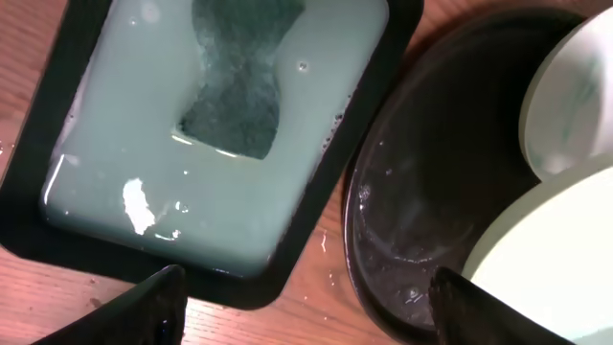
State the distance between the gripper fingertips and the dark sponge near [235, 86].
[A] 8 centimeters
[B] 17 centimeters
[B]
